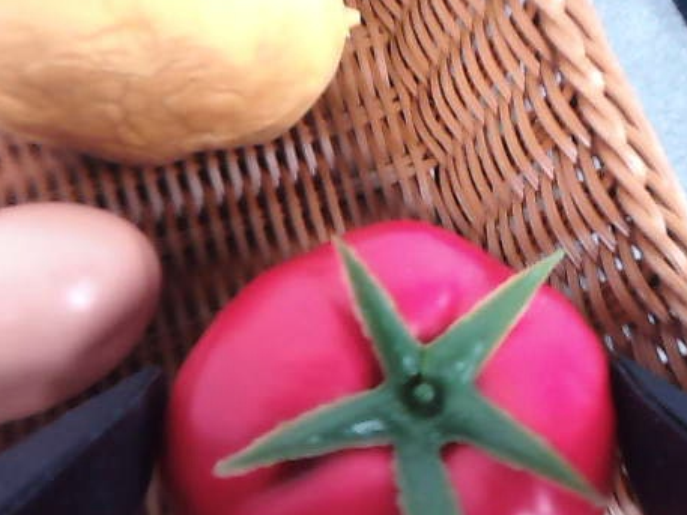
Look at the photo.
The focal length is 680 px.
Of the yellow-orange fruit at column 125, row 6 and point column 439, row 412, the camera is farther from the yellow-orange fruit at column 125, row 6.
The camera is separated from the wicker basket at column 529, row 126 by 15cm.
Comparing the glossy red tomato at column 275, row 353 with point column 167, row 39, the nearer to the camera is the glossy red tomato at column 275, row 353.
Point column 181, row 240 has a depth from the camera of 18cm.
